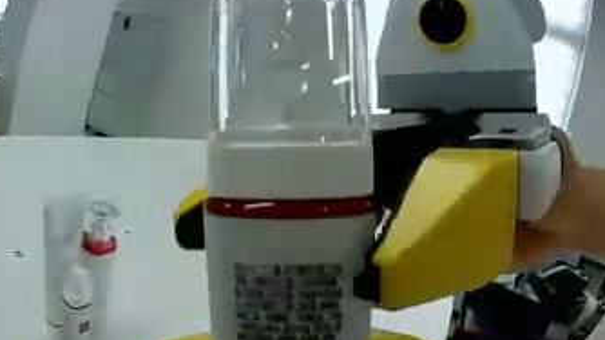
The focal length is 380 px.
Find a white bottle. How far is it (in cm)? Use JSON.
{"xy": [288, 149], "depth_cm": 6.3}
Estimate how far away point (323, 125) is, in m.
0.065
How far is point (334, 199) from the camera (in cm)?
6.2
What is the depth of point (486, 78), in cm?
14.2
